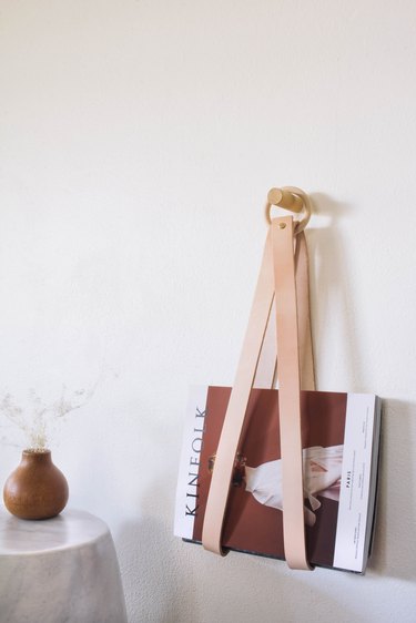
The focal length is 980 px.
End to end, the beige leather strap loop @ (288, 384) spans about 0.52 m.
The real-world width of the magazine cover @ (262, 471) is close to 0.24 m.
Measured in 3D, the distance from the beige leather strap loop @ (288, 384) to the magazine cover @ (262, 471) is 0.14 m.
